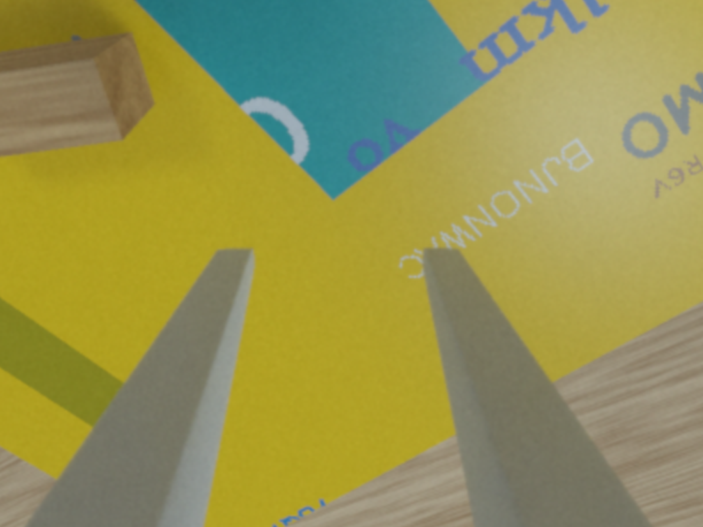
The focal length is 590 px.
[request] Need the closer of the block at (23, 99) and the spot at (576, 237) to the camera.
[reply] block at (23, 99)
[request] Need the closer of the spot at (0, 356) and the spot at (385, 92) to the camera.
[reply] spot at (385, 92)
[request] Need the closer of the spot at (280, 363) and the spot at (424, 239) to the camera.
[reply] spot at (424, 239)
